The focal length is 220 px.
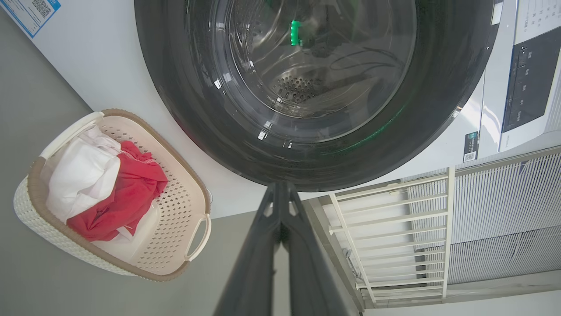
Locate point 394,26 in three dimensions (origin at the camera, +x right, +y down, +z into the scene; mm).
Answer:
(160, -175, 291)

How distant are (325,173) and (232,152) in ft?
0.574

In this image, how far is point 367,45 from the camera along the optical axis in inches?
12.54

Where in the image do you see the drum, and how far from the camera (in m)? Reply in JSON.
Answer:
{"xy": [297, 85], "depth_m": 0.385}

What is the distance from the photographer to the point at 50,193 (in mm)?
268

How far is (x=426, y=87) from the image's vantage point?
0.966 ft

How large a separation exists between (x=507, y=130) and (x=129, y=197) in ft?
2.173

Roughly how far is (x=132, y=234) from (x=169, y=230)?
0.242ft

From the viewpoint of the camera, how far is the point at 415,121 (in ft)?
1.040

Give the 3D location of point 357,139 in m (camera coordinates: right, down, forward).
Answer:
(0.133, -0.021, 0.363)

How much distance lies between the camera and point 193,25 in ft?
0.970

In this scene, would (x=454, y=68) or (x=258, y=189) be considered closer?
(x=454, y=68)

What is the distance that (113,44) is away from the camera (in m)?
0.344

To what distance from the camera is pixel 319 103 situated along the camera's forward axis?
38.8 centimetres

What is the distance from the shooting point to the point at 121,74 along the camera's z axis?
0.373 meters

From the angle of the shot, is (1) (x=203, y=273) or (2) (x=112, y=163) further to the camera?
(1) (x=203, y=273)

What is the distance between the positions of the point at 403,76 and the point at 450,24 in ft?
0.257

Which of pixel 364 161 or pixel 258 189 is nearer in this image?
pixel 364 161
